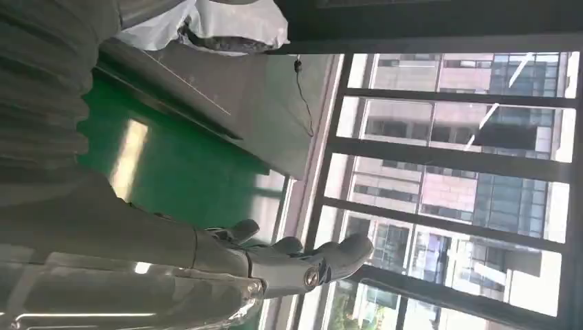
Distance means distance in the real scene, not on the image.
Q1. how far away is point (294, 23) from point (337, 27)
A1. Best guess: 6.5 centimeters.

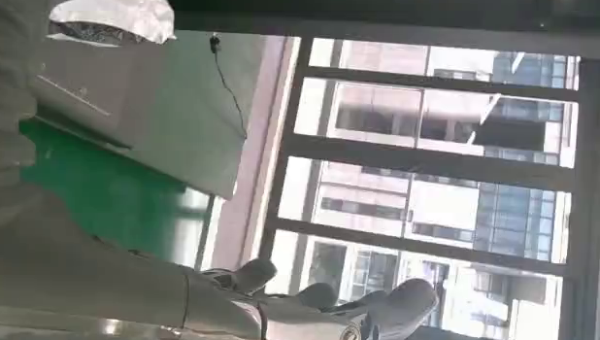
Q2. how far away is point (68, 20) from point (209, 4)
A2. Best guess: 18.4 centimeters.

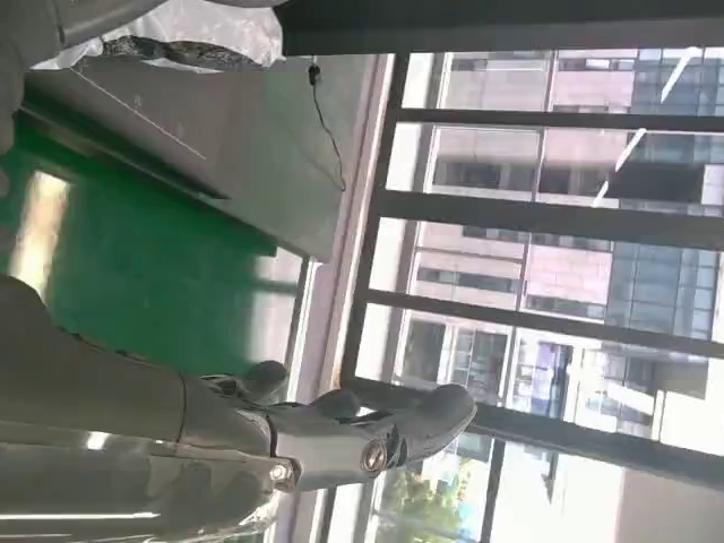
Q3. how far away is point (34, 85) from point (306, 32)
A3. Best guess: 23.7 centimeters.

